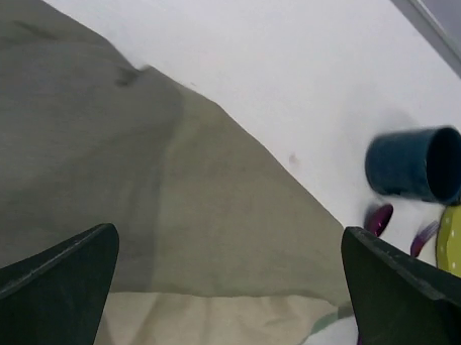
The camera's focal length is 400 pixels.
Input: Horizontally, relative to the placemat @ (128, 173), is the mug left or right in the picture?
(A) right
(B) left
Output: (A)
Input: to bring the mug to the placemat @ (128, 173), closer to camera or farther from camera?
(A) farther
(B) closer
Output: (B)
